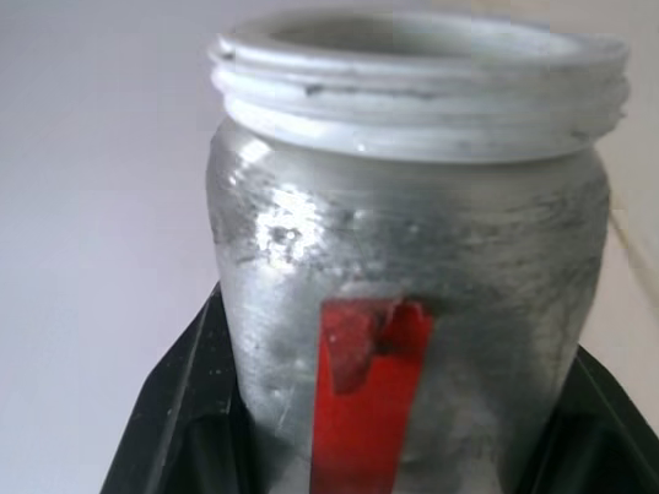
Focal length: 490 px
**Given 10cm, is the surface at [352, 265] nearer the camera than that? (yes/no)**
yes

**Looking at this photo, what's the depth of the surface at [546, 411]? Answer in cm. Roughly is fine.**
~6cm

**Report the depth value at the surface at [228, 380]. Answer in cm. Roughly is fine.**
~6cm

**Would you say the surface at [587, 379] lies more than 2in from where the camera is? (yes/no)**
yes

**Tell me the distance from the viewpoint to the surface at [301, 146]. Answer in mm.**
~54mm

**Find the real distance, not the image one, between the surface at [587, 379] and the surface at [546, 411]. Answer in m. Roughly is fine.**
~0.01m

